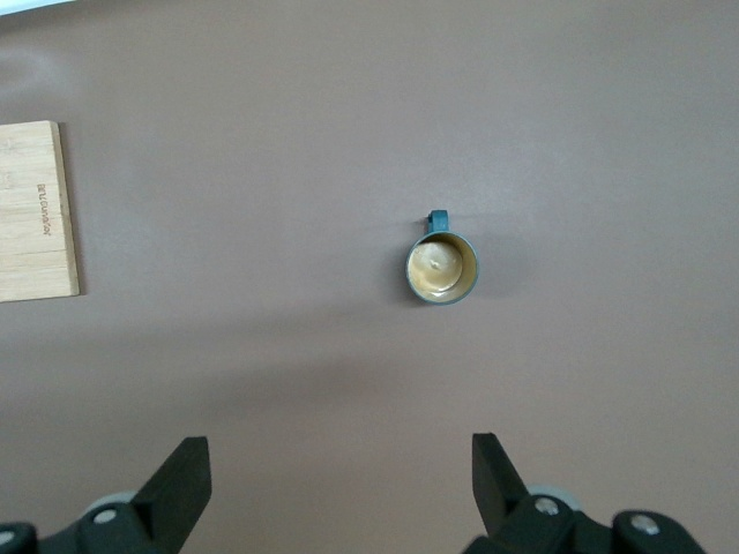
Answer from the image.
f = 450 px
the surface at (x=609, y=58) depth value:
55.6 centimetres
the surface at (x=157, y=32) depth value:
58.9 centimetres
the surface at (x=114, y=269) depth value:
61.8 centimetres
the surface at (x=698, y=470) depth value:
58.6 centimetres
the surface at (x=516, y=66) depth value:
56.4 centimetres
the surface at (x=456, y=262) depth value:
58.3 centimetres
